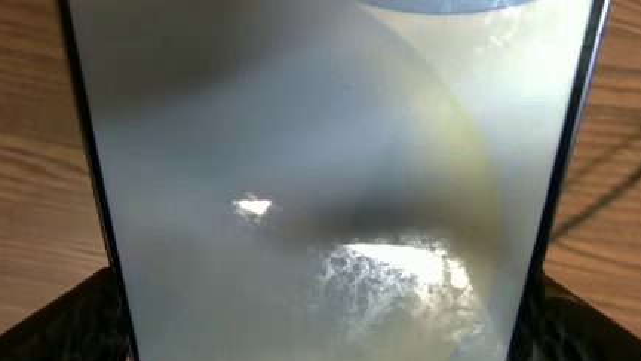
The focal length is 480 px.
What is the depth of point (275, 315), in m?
0.083
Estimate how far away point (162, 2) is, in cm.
6.2
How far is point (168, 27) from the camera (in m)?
0.064
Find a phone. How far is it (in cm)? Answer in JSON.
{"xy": [333, 12], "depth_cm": 6.2}
